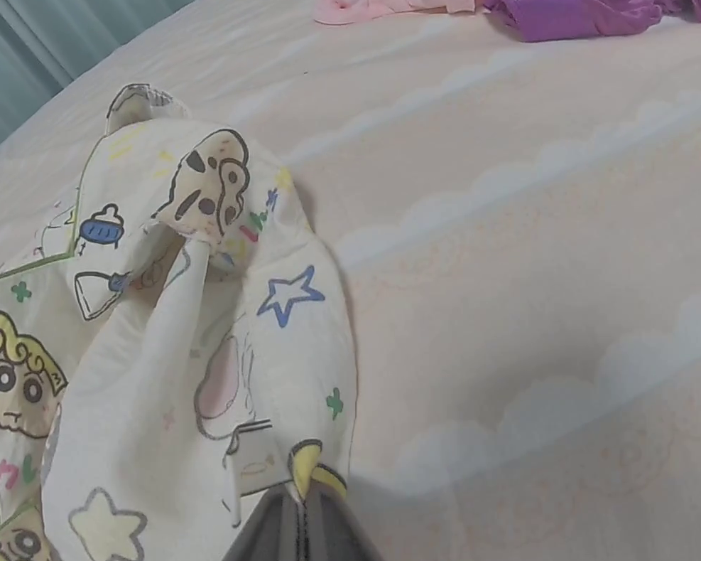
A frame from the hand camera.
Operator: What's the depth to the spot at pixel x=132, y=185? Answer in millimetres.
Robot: 125 mm
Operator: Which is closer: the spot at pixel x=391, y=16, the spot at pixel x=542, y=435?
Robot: The spot at pixel x=542, y=435
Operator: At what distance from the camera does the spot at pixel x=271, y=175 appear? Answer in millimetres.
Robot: 130 mm
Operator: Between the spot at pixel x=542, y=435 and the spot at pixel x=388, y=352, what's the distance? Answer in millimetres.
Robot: 49 mm
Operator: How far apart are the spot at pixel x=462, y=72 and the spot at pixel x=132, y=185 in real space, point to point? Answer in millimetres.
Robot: 173 mm
